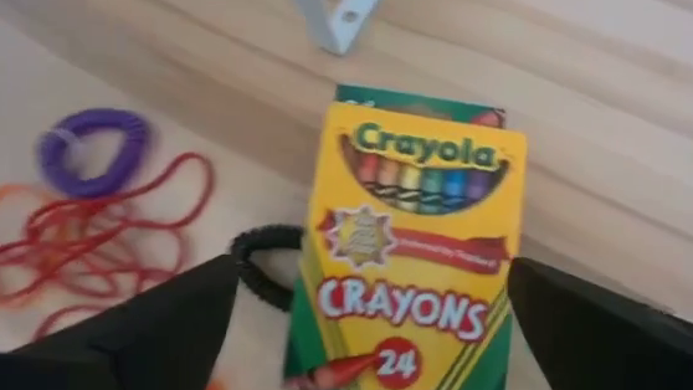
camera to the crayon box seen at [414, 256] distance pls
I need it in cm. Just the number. 12.7
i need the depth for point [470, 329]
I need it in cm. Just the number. 12.3
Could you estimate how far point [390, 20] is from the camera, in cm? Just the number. 18.7
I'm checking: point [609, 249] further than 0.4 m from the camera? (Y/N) N
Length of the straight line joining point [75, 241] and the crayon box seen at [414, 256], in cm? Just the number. 16.7
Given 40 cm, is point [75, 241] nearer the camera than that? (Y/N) Y
